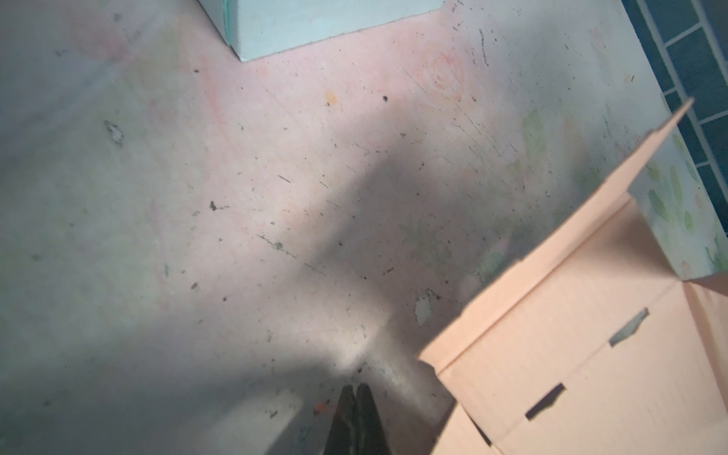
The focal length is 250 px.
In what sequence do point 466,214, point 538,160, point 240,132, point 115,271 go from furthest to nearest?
point 538,160 > point 466,214 > point 240,132 > point 115,271

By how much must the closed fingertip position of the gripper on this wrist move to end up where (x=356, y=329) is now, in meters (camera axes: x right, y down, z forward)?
(0.002, -0.018, 0.016)

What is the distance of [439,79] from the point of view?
0.531ft

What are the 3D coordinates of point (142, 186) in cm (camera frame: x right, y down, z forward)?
(-7.2, -2.0, 8.7)

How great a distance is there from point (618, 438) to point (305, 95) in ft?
0.674

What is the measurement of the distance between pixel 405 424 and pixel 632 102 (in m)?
0.437

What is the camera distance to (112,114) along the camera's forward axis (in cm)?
8.7

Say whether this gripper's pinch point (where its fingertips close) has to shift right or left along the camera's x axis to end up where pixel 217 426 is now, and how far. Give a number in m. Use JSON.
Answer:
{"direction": "left", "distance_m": 0.044}

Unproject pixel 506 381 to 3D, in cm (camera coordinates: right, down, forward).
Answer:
(6.2, 5.0, 10.4)

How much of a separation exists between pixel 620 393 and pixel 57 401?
20.5 cm

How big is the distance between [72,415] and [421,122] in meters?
0.180

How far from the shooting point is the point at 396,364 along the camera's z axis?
116 mm

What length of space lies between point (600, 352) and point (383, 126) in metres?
0.137

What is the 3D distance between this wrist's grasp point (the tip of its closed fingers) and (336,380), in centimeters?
1.1

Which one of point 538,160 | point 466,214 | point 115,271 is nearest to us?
point 115,271

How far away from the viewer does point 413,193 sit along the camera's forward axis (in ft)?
0.449

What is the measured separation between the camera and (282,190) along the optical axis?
10.7 centimetres

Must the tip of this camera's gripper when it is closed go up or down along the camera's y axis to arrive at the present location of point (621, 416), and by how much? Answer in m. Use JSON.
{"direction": "down", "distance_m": 0.019}

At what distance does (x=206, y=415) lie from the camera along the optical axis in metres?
0.084

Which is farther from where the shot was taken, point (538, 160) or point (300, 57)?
point (538, 160)

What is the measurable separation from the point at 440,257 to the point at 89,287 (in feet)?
0.460

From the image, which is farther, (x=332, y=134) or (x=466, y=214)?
(x=466, y=214)

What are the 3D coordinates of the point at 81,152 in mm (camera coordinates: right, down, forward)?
(-87, -29, 82)

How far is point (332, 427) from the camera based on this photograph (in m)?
0.073

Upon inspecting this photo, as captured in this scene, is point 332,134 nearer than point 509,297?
No

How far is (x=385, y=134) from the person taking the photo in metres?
0.136

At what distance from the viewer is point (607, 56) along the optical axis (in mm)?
296
